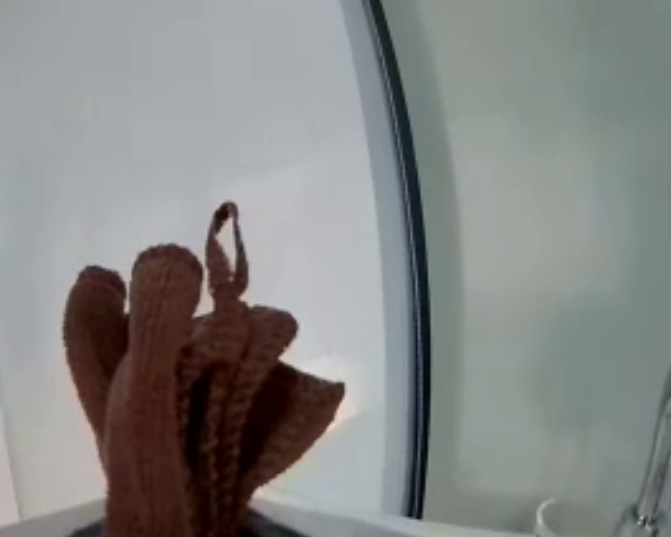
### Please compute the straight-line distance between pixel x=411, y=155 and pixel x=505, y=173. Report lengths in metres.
0.134 m

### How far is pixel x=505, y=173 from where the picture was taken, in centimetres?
56.3 cm

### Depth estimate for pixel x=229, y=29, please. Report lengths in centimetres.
53.4 cm

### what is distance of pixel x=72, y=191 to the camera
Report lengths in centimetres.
66.1 cm

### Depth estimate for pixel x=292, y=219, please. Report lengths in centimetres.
49.5 cm

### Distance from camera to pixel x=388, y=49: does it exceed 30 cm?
Yes

